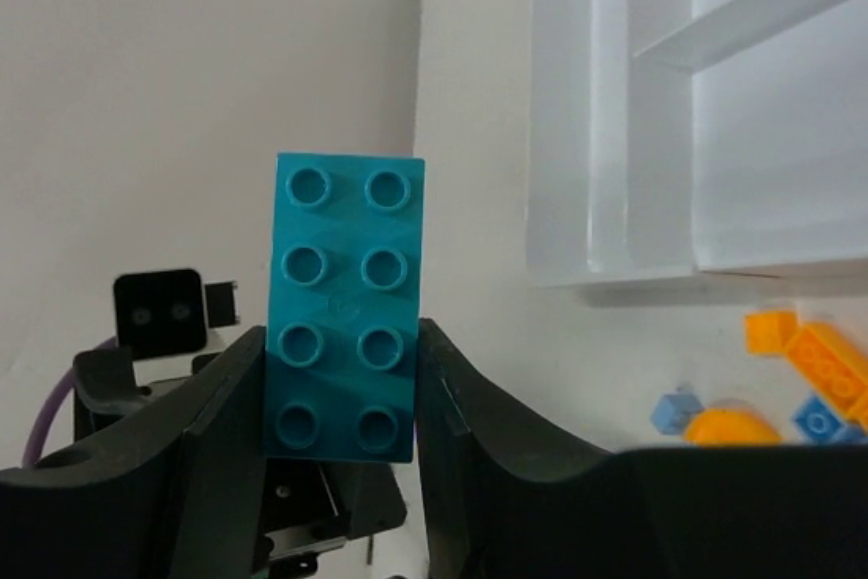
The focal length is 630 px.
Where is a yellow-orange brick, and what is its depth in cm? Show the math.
Pixel: (770, 330)
Edge pixels: (771, 311), (771, 354)
Size in pixels = 354 - 311 = 43 px
Physical size ~ 1.6 cm
Distance = focal length * physical size / size in pixels = 630 * 1.6 / 43 = 23.4 cm
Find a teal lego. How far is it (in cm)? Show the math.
Pixel: (347, 227)
Edge pixels: (336, 460), (350, 156)
Size in pixels = sqrt((350 - 336)**2 + (460 - 156)**2) = 304 px
Physical size ~ 6.1 cm
Distance = focal length * physical size / size in pixels = 630 * 6.1 / 304 = 12.6 cm
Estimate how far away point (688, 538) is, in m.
0.03
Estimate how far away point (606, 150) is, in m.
0.36
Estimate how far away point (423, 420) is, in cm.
11.3
